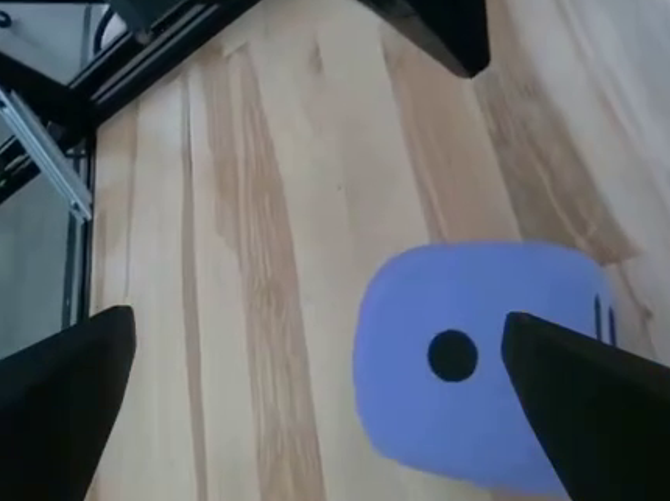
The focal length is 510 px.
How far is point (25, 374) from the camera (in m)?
0.07
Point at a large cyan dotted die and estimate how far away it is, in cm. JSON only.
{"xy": [437, 403], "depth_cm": 16.4}
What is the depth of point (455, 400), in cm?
16.1
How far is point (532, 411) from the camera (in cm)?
9.6
